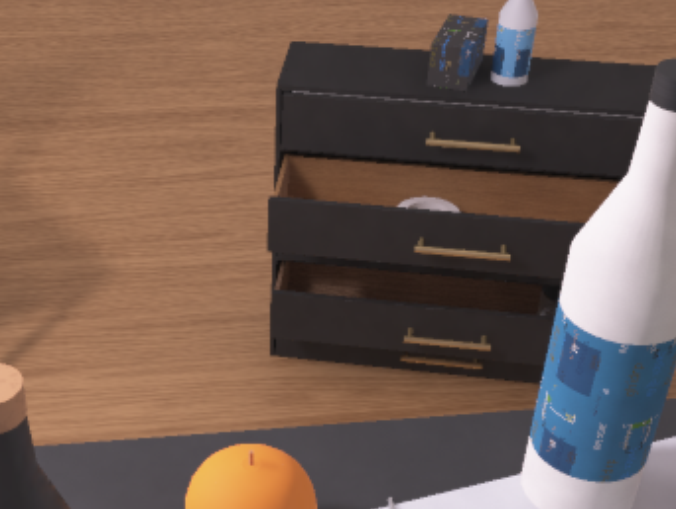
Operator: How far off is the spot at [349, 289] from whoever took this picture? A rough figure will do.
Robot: Approx. 2.2 metres.
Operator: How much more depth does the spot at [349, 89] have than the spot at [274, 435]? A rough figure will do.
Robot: Approx. 1.1 metres.
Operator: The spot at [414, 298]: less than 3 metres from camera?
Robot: Yes.
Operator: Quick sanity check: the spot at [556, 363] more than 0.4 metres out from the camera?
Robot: Yes.
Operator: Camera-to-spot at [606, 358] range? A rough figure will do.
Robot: Approx. 0.7 metres.
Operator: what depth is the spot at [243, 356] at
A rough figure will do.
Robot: Approx. 2.2 metres.
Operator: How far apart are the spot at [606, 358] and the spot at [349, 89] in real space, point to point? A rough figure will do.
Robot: Approx. 1.3 metres.
